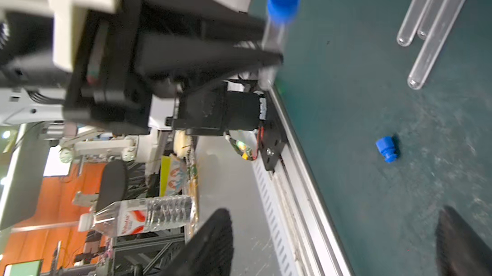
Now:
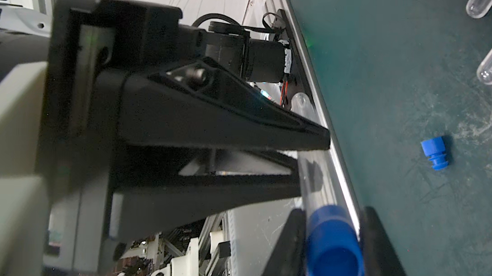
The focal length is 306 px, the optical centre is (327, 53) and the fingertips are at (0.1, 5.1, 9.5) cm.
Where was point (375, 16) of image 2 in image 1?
[336, 58]
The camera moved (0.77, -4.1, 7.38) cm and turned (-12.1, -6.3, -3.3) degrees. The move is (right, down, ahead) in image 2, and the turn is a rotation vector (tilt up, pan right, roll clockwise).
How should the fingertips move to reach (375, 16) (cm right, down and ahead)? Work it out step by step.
Match in image 1: (336, 58)
Lens distortion: small, but non-square pixels can throw off triangulation
Estimated depth: about 31.2 cm
Right of the camera: about 4.9 cm
Down from the camera: about -3.5 cm
Offset = (right, down, depth) - fingertips = (4.9, -3.5, 31.2) - (0.1, 5.1, 9.5) = (4.8, -8.6, 21.7) cm
Between the fingers? no
